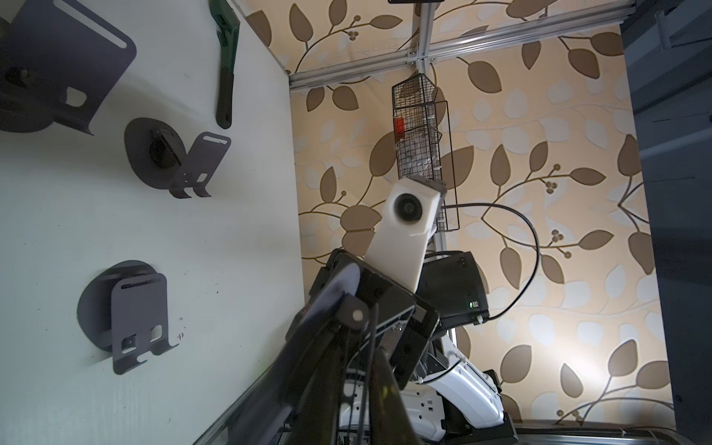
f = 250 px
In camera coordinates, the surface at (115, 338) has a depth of 23.9 centimetres.
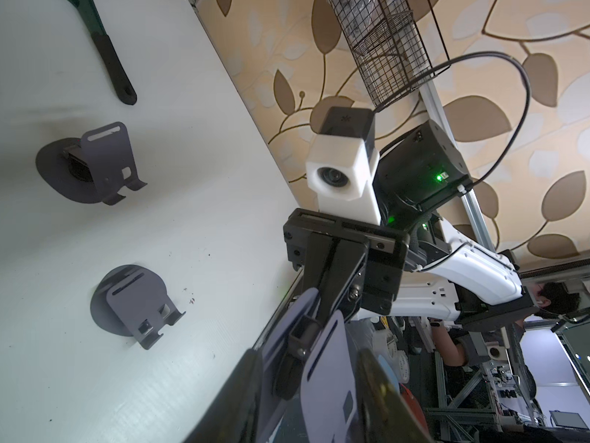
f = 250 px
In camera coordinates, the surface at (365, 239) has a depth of 19.0 centimetres.
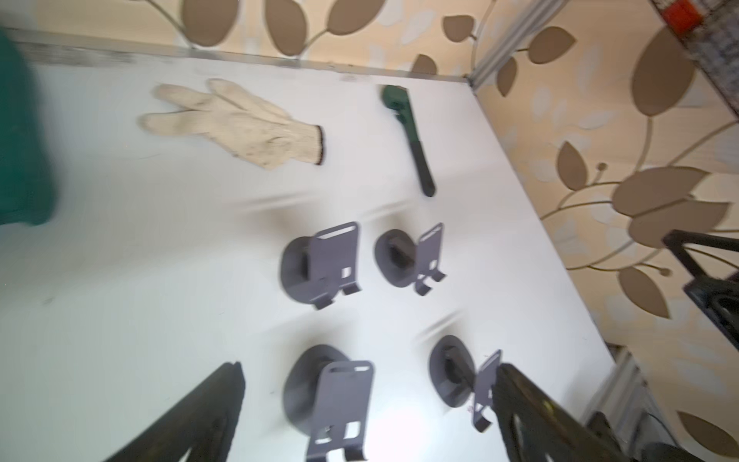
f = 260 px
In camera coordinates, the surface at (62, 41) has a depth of 30.9 centimetres.
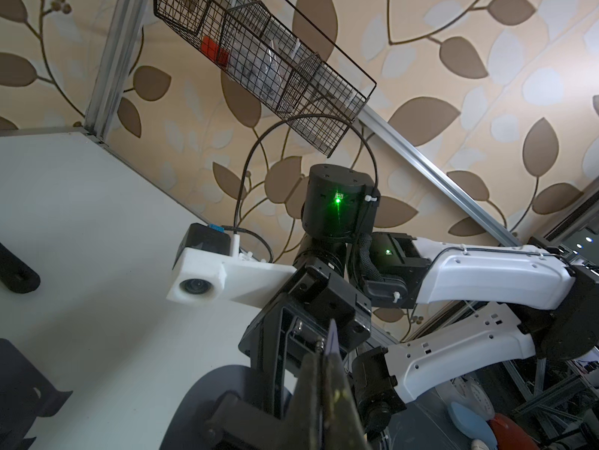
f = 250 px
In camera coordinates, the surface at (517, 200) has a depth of 54.0 centimetres.
